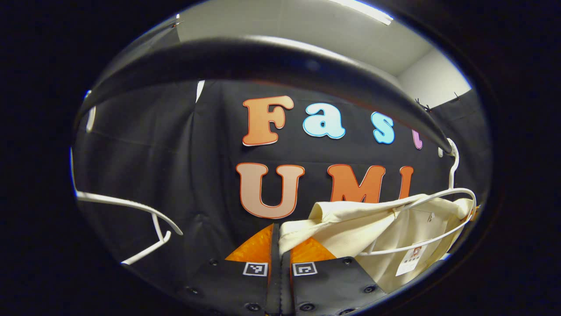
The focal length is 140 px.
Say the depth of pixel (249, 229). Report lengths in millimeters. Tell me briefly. 616 millimetres or so.
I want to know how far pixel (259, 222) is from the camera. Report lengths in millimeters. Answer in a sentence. Pixel (259, 222) sits about 620 millimetres away.
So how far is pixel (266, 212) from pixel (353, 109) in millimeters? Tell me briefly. About 795 millimetres apart.
